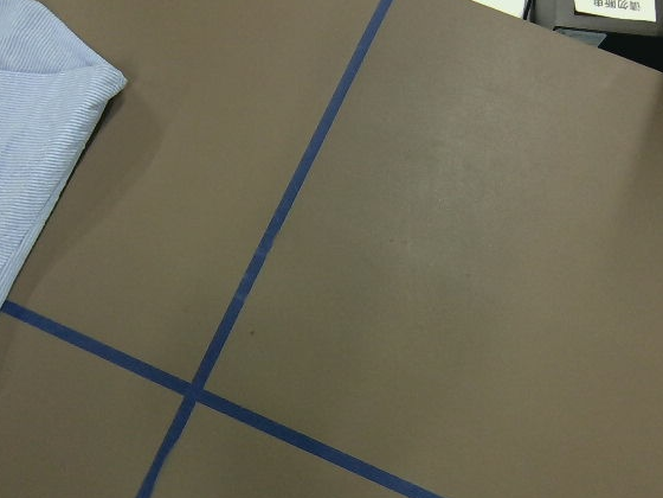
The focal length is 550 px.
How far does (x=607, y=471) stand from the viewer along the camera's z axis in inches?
15.62

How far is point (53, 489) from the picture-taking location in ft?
1.269

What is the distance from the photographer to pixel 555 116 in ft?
1.522

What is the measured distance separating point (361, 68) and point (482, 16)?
0.393ft

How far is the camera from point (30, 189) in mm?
422

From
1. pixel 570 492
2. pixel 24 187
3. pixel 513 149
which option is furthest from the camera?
pixel 513 149

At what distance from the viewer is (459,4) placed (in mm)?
488

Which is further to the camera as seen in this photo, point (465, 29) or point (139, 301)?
point (465, 29)

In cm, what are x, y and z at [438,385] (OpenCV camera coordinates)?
(8.0, 10.3, 40.9)

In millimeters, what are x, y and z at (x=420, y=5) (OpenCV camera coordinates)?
(79, -216, 487)

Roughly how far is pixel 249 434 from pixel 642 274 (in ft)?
1.080

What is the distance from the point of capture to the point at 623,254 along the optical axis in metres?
0.436

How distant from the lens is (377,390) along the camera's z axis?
0.407 m

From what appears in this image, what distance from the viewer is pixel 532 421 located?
1.326 ft

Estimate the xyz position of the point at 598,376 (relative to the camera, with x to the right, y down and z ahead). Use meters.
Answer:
(0.202, 0.097, 0.413)

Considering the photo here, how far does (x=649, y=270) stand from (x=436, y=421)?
0.686ft

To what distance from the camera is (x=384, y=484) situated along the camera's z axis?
392mm

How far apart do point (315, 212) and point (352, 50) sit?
0.150 metres

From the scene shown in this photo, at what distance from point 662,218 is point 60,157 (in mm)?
482

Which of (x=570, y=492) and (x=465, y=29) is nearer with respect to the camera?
(x=570, y=492)

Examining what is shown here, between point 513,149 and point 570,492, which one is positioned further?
point 513,149

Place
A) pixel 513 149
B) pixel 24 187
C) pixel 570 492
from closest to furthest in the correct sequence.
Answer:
pixel 570 492 → pixel 24 187 → pixel 513 149

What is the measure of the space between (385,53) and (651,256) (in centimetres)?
27.6
